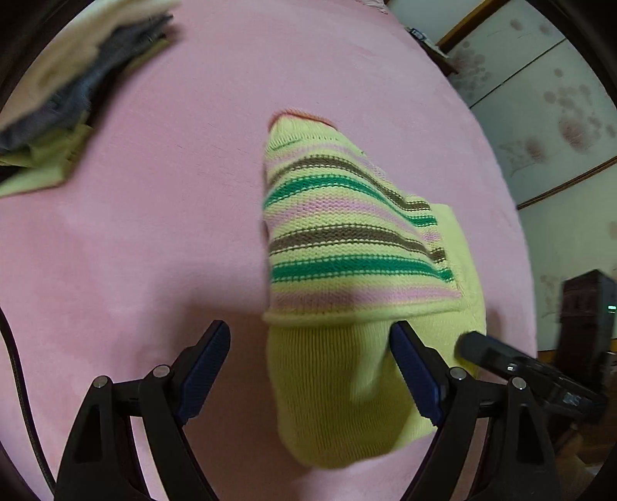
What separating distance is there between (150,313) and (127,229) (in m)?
0.046

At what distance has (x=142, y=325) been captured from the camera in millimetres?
90

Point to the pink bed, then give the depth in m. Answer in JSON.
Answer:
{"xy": [154, 231], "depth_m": 0.104}

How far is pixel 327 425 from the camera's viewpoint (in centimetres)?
9.0

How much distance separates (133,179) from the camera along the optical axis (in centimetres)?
10.5

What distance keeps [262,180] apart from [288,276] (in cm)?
6.5

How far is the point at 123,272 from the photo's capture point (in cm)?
9.2

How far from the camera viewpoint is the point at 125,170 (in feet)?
0.341

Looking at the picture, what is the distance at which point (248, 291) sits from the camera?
11.7 centimetres

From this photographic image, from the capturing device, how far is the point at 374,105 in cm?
22.1

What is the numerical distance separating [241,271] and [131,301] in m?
0.060

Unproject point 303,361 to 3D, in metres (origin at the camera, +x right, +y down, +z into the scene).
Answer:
(-0.002, 0.043, 0.097)

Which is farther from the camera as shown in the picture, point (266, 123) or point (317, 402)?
point (266, 123)

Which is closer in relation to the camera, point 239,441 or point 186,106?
point 239,441

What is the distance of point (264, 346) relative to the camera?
115 mm

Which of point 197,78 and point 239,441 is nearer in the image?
point 239,441

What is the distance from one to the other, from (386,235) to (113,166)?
6.58 inches

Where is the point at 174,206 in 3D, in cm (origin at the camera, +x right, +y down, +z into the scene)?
(-7.1, -2.9, 11.1)
